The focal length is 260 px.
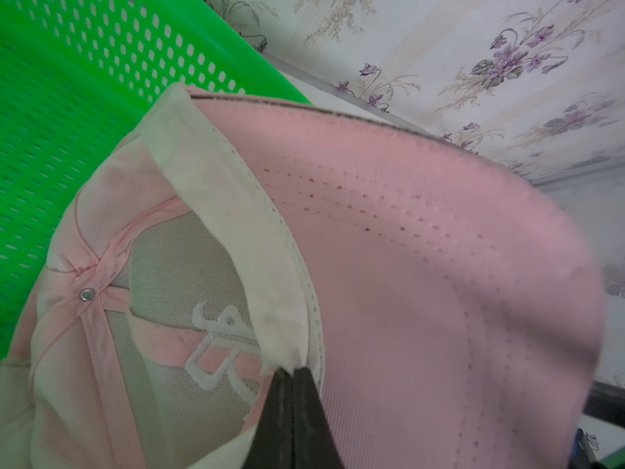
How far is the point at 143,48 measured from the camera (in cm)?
16.2

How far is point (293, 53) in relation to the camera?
31.0 cm

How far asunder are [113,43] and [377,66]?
28.6 cm

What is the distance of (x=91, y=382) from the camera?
137 mm

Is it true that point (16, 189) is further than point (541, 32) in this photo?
No

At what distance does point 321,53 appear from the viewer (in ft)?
1.027

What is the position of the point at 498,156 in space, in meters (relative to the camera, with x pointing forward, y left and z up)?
(0.560, -0.376, 0.148)

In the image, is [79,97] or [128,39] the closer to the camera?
[128,39]

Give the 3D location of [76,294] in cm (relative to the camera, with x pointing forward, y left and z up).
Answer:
(14.5, 13.8, -3.3)

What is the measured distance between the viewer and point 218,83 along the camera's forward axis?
16.9 centimetres

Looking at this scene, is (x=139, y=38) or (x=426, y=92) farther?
(x=426, y=92)

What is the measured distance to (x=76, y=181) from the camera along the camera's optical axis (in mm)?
176

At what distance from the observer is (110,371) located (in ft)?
0.458

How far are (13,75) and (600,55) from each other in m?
0.583

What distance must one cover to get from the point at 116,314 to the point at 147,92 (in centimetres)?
14.7

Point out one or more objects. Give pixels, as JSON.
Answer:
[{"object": "white sweatband", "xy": [232, 228]}]

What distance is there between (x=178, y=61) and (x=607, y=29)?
443mm

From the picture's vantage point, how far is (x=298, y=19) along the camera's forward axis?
0.274m
